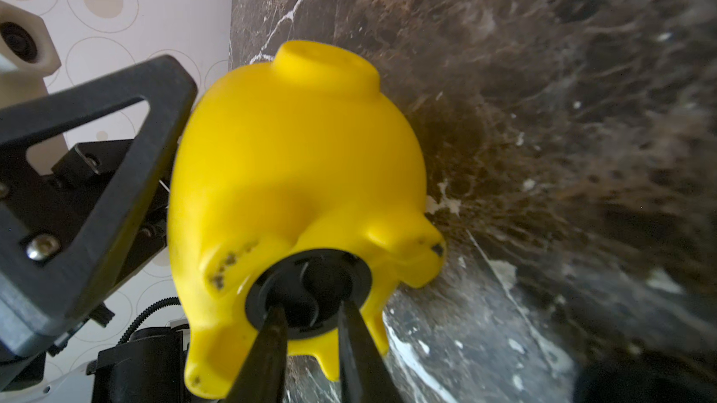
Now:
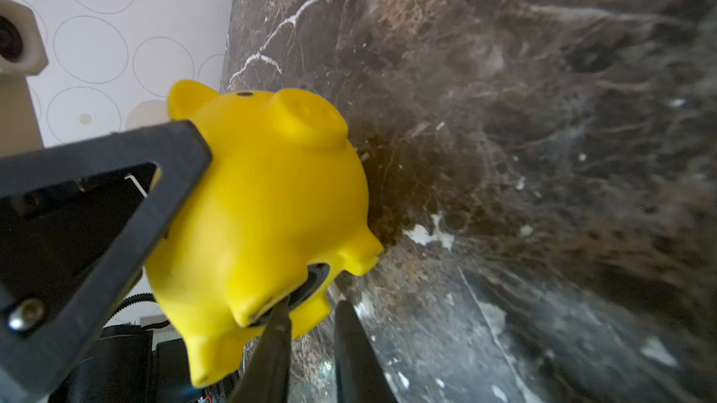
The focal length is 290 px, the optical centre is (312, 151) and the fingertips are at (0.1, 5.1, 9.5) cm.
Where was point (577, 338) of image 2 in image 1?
[586, 281]
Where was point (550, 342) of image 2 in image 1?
[559, 288]
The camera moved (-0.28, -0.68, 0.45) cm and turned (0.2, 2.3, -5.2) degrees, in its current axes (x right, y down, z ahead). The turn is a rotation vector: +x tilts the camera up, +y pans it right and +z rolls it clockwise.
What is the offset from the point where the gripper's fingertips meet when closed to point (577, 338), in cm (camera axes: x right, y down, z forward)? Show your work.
Same point in image 1: (586, 281)
Lens distortion: small
Corrected for the turn = (586, 281) rotated by (-0.2, -2.3, 5.2) degrees = (553, 301)
Parallax in y = 301 - 338 = -37 px
Pixels from centre = 301 - 151 = 150 px
Depth = (focal length · move down - pixels from centre · move ahead) / parallax = (290 · (-0.68) - 150 · 0.45) / (-37) = (-197.2 - 67.5) / (-37) = -264.7 / (-37) = 7.2 cm
Right of the camera ≈ 6.7 cm
Down from the camera ≈ 4.3 cm
From the fingertips = (right, down, depth) - fingertips = (6.7, 4.3, 7.2) - (0.1, 5.1, 9.5) = (6.6, -0.8, -2.3) cm
Is that point where the fingertips would close? no
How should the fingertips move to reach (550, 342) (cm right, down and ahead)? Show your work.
Same point in image 1: (559, 288)
Lens distortion: small, but non-square pixels can throw off triangulation
Depth ≈ 8.2 cm
Right of the camera ≈ 6.8 cm
Down from the camera ≈ 5.1 cm
From the fingertips = (right, down, depth) - fingertips = (6.8, 5.1, 8.2) - (0.1, 5.1, 9.5) = (6.7, 0.0, -1.3) cm
Is that point where the fingertips would close? no
